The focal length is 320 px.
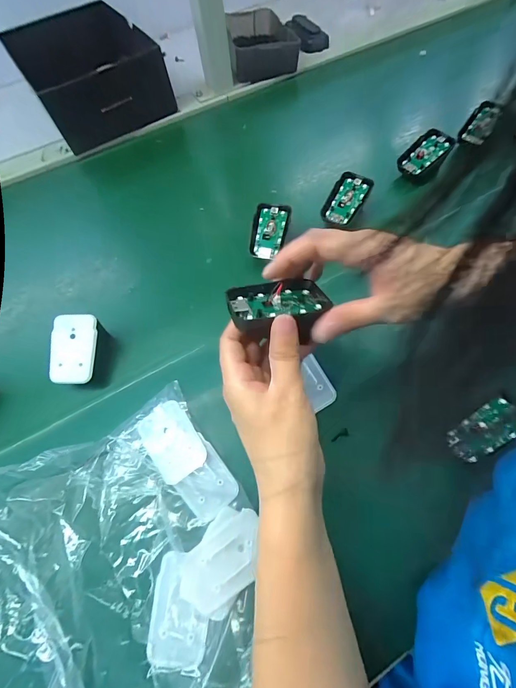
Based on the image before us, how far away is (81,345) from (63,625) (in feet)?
0.74

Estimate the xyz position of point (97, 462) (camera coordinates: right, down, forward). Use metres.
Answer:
(-0.147, 0.108, 0.302)

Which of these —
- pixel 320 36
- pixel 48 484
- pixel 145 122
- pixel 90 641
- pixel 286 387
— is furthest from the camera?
pixel 320 36

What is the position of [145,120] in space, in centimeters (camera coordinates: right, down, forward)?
(-17.8, -35.6, 49.6)

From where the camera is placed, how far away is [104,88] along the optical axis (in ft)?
1.43

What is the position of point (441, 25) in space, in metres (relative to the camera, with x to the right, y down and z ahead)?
(0.374, -0.648, 0.616)

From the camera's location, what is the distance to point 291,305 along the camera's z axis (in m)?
0.23

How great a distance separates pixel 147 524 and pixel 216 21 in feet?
2.13

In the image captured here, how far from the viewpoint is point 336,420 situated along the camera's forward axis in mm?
309

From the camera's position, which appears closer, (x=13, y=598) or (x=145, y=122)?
(x=13, y=598)

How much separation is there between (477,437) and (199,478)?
0.801ft

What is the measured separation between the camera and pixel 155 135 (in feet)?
1.72

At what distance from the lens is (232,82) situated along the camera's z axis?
20.77 inches

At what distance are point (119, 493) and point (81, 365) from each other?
5.01 inches

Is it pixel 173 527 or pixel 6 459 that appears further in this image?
pixel 6 459

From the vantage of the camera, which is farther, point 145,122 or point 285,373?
point 145,122

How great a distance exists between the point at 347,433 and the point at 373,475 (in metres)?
0.04

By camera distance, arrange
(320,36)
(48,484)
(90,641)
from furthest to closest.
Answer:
(320,36) > (48,484) > (90,641)

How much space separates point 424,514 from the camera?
11.00 inches

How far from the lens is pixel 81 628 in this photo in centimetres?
25.5

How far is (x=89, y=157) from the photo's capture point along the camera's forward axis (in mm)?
502

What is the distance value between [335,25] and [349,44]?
0.06 meters

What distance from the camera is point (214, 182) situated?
67.7cm
